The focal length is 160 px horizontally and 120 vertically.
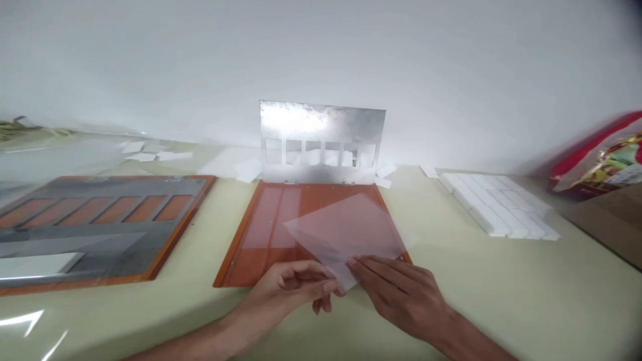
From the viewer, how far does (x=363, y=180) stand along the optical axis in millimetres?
421

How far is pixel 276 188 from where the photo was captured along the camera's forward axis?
0.388 metres

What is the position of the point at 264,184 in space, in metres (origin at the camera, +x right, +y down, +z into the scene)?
(-0.155, 0.019, 0.390)

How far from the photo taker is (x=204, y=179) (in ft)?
1.257

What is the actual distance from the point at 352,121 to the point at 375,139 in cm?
7.8

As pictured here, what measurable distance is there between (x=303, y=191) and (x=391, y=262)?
251 mm

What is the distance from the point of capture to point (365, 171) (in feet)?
1.375

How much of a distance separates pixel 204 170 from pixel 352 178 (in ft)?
1.286

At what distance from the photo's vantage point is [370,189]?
0.415 m

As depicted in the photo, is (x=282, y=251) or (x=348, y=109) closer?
(x=282, y=251)

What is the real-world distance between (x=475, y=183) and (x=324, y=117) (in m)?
0.497

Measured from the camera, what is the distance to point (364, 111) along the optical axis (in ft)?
1.205

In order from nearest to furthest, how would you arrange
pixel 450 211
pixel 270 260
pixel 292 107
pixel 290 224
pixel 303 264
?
1. pixel 303 264
2. pixel 270 260
3. pixel 290 224
4. pixel 292 107
5. pixel 450 211

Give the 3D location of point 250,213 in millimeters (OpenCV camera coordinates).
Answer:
(-157, 95, 321)

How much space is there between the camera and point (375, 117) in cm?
37.4

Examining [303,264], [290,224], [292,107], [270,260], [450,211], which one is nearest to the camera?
[303,264]

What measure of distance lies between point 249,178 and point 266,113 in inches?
8.05

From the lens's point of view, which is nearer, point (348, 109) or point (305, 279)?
point (305, 279)

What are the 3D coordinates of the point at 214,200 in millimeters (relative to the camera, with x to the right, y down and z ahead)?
(-248, 64, 348)

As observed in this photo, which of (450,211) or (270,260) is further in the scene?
(450,211)

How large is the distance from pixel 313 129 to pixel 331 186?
19.0 cm

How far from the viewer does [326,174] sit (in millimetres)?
406

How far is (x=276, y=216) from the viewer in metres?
0.323
